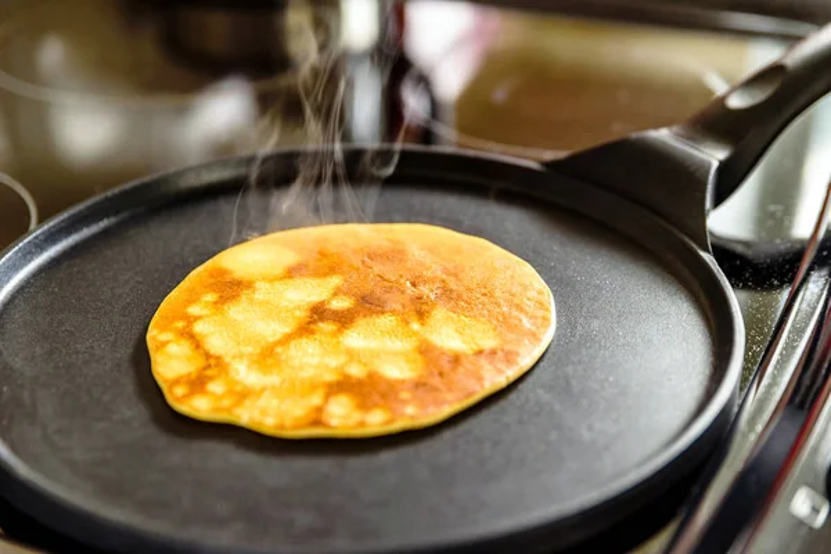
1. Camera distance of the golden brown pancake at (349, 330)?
That's 18.9 inches.
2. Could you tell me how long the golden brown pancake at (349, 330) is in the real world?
Somewhere around 5.2 inches.
